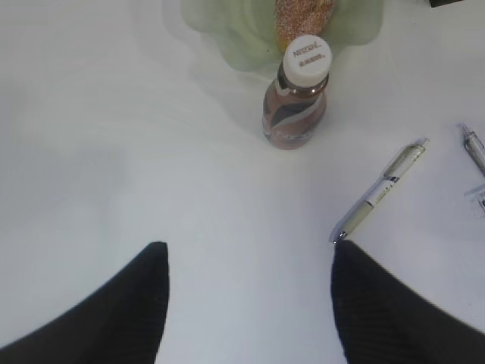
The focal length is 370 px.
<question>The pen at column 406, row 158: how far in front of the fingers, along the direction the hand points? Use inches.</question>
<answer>10.6 inches</answer>
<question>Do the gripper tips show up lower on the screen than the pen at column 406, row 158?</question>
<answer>yes</answer>
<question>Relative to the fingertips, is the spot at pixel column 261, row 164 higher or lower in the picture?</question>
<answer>higher</answer>
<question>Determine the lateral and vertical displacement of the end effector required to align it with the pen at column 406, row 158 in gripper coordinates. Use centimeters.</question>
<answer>right: 16.6 centimeters; down: 5.7 centimeters</answer>
